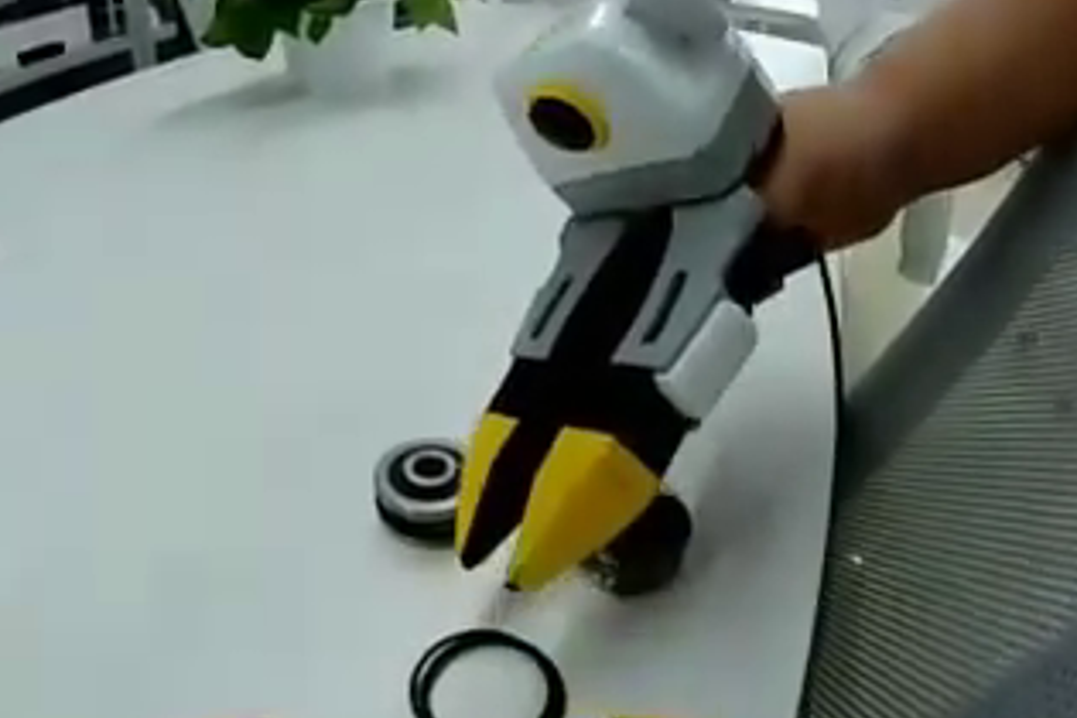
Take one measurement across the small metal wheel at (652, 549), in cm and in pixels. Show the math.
Real size ≈ 3.8 cm
Endpoints: (610, 589), (690, 514)
Size in pixels = √((690 - 610)² + (589 - 514)²) = 110 px
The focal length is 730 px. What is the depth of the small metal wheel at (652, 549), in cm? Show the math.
Depth = focal length × real size / size in pixels = 730 × 3.8 / 110 = 25.2 cm
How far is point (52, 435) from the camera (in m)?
0.31
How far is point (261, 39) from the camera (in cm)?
77.9
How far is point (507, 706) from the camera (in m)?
0.21
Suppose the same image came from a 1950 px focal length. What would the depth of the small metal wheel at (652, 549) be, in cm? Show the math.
Depth = focal length × real size / size in pixels = 1950 × 3.8 / 110 = 67.4 cm
